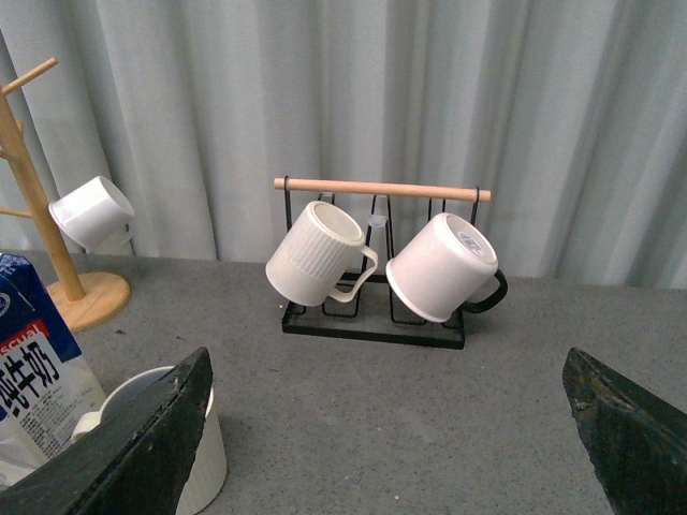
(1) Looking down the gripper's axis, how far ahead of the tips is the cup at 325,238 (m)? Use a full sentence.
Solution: Only counting the approach direction, the cup at 325,238 is forward of the fingertip plane by 0.320 metres.
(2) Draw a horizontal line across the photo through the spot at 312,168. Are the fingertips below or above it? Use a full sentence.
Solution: The fingertips appear below the spot at 312,168 in the photo.
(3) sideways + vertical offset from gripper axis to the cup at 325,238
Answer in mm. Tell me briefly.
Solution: It's 28 millimetres to the left and 131 millimetres down.
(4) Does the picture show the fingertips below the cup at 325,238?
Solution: Yes.
